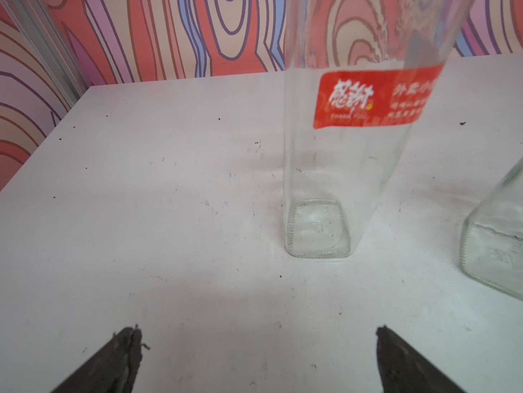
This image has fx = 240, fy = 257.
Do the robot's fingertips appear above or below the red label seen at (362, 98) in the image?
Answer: below
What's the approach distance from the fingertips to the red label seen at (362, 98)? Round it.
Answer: 0.03 meters
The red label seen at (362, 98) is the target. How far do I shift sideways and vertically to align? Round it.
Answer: right by 0.04 meters / up by 0.08 meters
